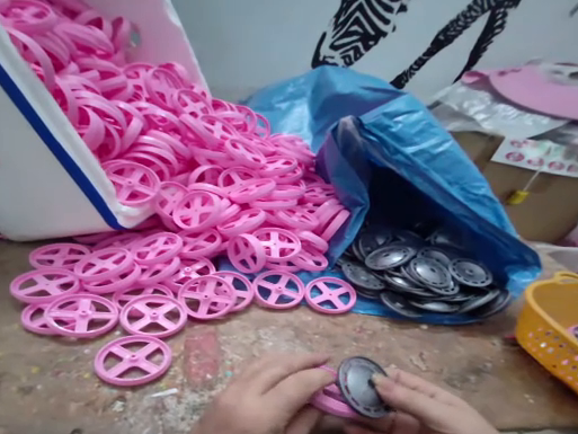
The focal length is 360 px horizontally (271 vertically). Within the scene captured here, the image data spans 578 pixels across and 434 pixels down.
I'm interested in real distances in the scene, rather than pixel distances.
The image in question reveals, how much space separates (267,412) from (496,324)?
0.387 meters

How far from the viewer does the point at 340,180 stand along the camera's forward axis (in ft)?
1.600

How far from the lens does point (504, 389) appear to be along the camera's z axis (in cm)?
33.1

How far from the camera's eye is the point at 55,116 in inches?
14.38

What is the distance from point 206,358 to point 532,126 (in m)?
1.086

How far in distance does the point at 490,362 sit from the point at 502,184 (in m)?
0.853

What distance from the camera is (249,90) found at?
1.245 meters

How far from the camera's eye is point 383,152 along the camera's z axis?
469mm

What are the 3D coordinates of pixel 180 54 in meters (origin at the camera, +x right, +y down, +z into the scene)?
(-0.173, -0.326, 0.673)

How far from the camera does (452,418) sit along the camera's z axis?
20.2 cm

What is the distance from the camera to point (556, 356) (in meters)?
0.337

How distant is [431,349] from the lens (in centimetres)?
37.7

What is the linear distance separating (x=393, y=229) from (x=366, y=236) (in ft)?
0.163

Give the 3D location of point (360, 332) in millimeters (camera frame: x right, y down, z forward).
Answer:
(84, 174, 387)

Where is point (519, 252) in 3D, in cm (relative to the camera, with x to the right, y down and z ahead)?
(29.3, 6.2, 46.5)

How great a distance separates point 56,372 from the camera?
0.903 feet
